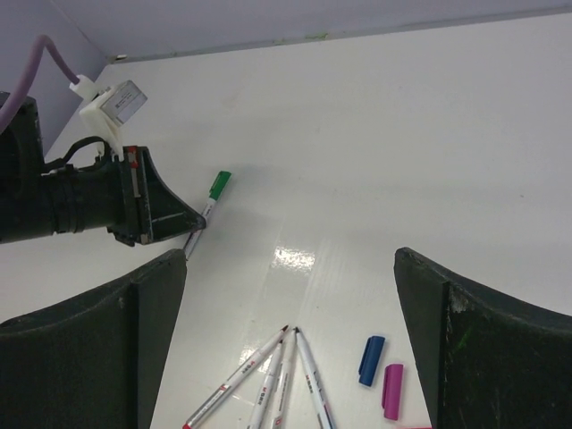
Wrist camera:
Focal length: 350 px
Looking at the surface at [294, 344] and the surface at [317, 156], the camera sits closer to the surface at [294, 344].
The distance from the camera to the bare pens at pixel [283, 375] is 31.1 cm.
The distance from the bare pens at pixel [283, 375] to the surface at [294, 344] is 2.9 cm.
